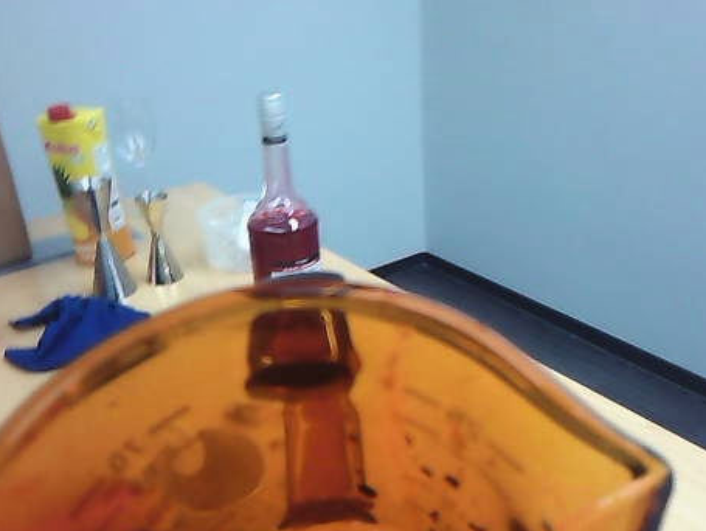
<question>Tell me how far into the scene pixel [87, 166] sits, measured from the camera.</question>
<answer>1.08 m.</answer>
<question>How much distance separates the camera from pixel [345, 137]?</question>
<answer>I'd say 2.55 m.</answer>
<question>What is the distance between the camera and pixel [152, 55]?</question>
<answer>Roughly 2.09 m from the viewpoint.</answer>
